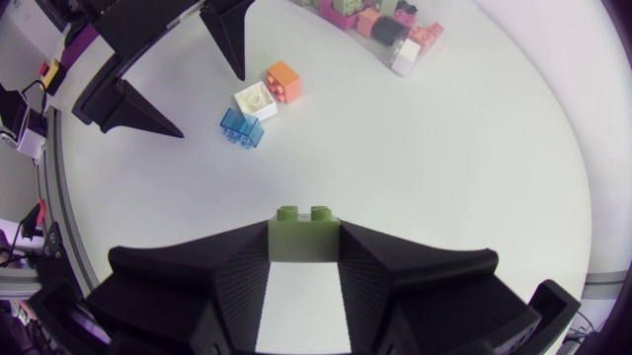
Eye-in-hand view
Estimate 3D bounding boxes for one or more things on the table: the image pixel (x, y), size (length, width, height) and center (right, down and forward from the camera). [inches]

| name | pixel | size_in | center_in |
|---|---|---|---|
| blue translucent toy brick | [237, 126] | [1.4, 1.0, 1.2] | [-2.6, -1.6, 7.8] |

